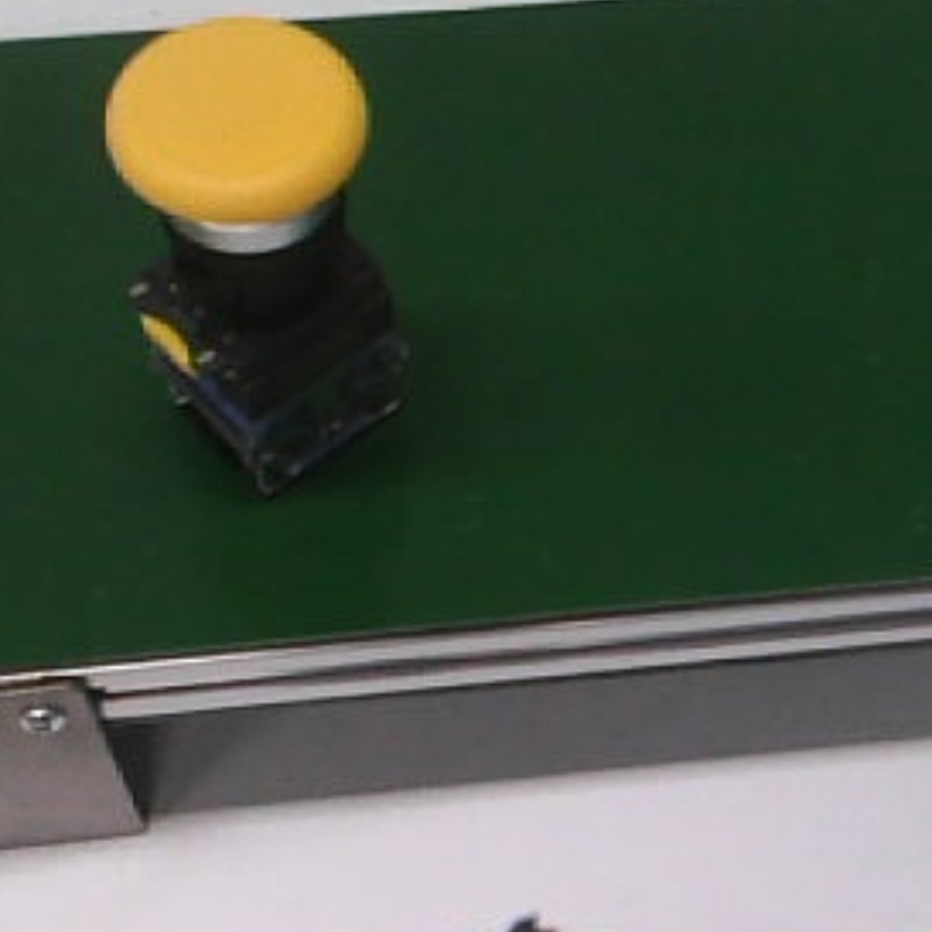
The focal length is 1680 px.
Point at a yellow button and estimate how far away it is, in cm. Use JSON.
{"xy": [233, 114], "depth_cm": 25.0}
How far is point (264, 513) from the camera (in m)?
0.305
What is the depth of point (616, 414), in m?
0.317
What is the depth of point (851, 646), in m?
0.319
